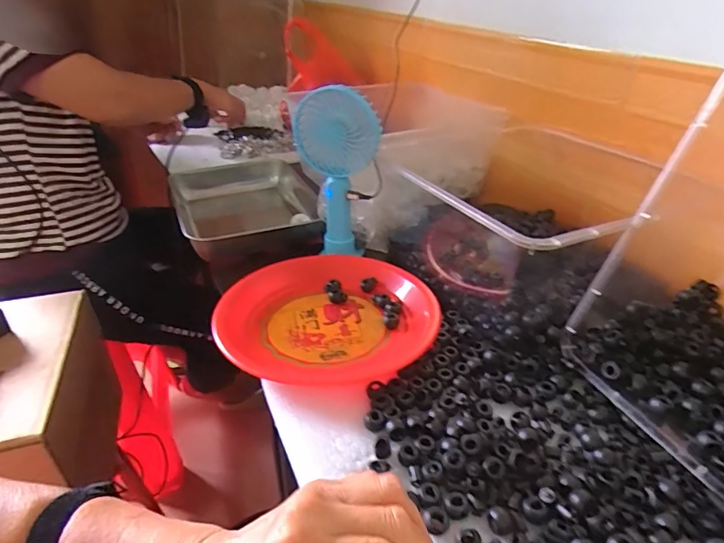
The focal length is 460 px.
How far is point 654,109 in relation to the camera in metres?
0.55

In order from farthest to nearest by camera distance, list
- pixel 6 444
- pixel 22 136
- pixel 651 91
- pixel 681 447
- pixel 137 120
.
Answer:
1. pixel 137 120
2. pixel 22 136
3. pixel 651 91
4. pixel 6 444
5. pixel 681 447

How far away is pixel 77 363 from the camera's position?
0.86 meters

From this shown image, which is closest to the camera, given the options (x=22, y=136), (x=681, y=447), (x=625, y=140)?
(x=681, y=447)

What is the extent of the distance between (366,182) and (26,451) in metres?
0.47

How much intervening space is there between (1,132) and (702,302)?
912mm

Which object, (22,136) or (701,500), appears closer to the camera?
(701,500)

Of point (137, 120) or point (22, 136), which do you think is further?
point (137, 120)

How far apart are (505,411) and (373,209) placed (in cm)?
32.1

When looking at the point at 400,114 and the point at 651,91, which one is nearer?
the point at 651,91

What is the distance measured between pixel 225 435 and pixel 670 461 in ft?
3.88

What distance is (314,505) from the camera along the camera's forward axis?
0.25 m

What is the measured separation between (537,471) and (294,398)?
0.656ft

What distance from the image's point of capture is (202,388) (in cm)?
106.4

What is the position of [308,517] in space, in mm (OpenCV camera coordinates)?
(-28, 128, 238)

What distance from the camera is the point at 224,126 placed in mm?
1023

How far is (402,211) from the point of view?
0.65 m

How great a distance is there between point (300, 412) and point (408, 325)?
0.16 meters

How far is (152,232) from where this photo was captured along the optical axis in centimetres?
125.5

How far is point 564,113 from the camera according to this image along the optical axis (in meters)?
0.68

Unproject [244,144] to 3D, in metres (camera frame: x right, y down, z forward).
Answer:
(-0.243, -0.264, 0.950)

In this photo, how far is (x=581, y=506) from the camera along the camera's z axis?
0.31 m

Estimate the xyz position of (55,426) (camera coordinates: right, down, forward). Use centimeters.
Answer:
(-57.8, 29.2, 86.2)
